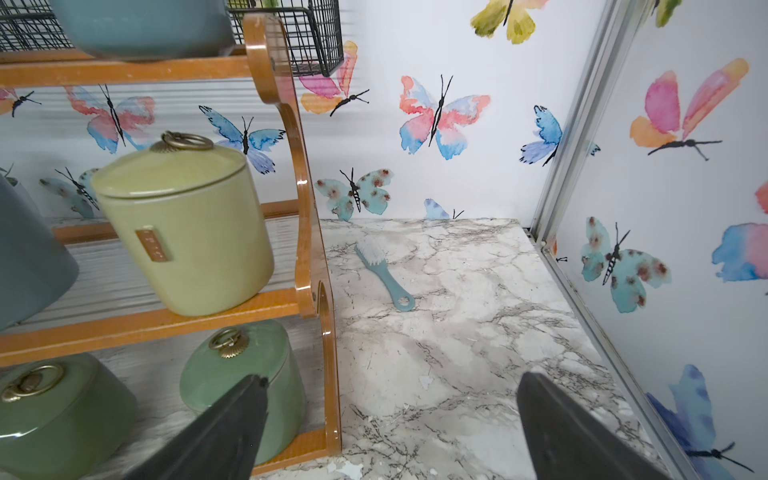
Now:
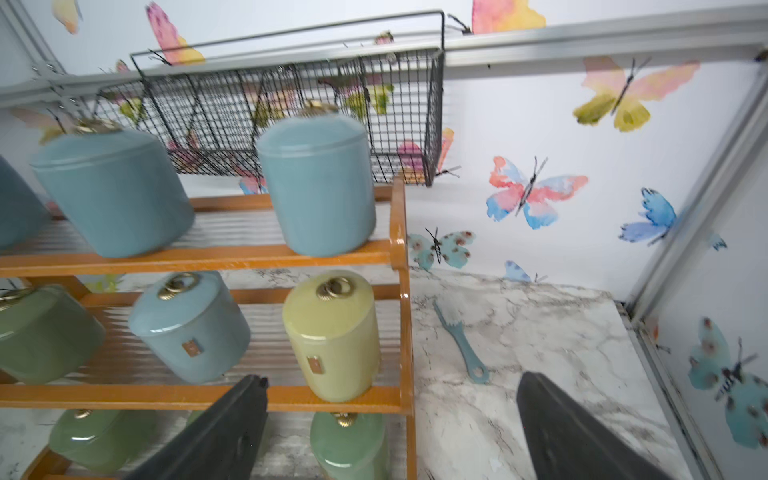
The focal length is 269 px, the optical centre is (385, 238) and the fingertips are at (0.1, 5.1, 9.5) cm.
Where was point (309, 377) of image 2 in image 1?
[148, 269]
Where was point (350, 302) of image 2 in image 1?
[206, 155]
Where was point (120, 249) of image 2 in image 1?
out of view
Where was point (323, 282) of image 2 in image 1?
[164, 135]
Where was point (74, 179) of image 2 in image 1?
out of view
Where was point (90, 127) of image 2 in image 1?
out of view
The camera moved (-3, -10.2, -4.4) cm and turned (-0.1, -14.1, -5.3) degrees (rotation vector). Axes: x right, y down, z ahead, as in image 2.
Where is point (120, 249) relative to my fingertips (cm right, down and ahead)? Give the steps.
Match in image 1: out of view, so can't triangulate
Estimated depth ≈ 20.5 cm
Right of the camera = (x - centre x) · depth / focal length = (120 - 385) · 20.5 / 269 = -20.2 cm
Down from the camera = (y - centre y) · depth / focal length = (249 - 238) · 20.5 / 269 = 0.8 cm
Offset = (right, down, depth) - fingertips = (-20.2, 0.8, 20.5) - (0.1, 5.1, 9.5) = (-20.3, -4.3, 11.0) cm
Between the fingers? no
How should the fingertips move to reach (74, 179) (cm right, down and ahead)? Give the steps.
Match in image 1: out of view, so can't triangulate
Estimated depth ≈ 17.8 cm
Right of the camera ≈ -20.7 cm
Down from the camera ≈ -3.7 cm
Offset = (right, down, depth) - fingertips = (-20.7, -3.7, 17.8) - (0.1, 5.1, 9.5) = (-20.8, -8.8, 8.3) cm
Between the fingers? no
